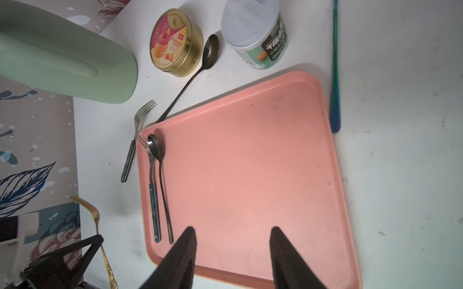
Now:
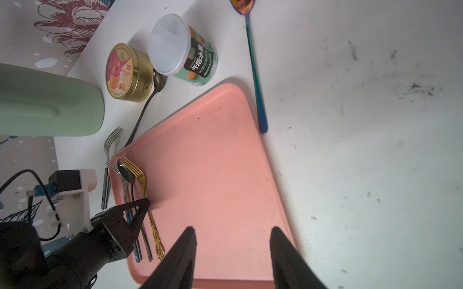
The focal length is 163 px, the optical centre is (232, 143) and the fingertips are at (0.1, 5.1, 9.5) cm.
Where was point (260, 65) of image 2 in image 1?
[342, 57]
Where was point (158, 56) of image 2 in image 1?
[234, 27]
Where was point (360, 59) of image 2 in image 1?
out of view
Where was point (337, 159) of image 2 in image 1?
[425, 175]
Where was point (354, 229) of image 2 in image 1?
[431, 254]
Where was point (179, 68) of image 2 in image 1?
[257, 44]
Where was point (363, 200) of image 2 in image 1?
[451, 225]
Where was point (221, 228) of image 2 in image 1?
[262, 225]
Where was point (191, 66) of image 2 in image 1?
[267, 45]
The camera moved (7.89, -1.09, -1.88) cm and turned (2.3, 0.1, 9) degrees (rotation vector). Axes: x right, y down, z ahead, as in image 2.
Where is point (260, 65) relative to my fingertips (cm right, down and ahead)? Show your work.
In image 1: (342, 57)
Lens distortion: small
Corrected for the turn = (342, 57) rotated by (-2.3, -0.1, -9) degrees = (325, 50)
Parallax in x = 325 - 260 = 65 px
Pixels from centre = 325 - 232 = 93 px
Depth = (focal length * move right - pixels from centre * move ahead) / parallax = (163 * 7.89 - 93 * (-1.88)) / 65 = (1286.07 - (-174.84)) / 65 = 1460.91 / 65 = 22.5 cm
Right of the camera ≈ 4.0 cm
Down from the camera ≈ -10.0 cm
From the fingertips = (right, down, depth) - fingertips = (4.0, -10.0, 22.5) - (0.1, 5.1, 9.5) = (3.9, -15.1, 13.0) cm
Between the fingers? no
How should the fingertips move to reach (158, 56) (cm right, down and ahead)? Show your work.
In image 1: (234, 27)
Lens distortion: small
Corrected for the turn = (234, 27) rotated by (-2.3, -0.1, -9) degrees = (216, 38)
Parallax in x = 216 - 158 = 58 px
Pixels from centre = 216 - 232 = -16 px
Depth = (focal length * move right - pixels from centre * move ahead) / parallax = (163 * 7.89 - (-16) * (-1.88)) / 58 = (1286.07 - 30.08) / 58 = 1255.99 / 58 = 21.7 cm
Right of the camera ≈ -9.9 cm
Down from the camera ≈ -10.8 cm
From the fingertips = (right, down, depth) - fingertips = (-9.9, -10.8, 21.7) - (0.1, 5.1, 9.5) = (-10.0, -15.9, 12.2) cm
Between the fingers? no
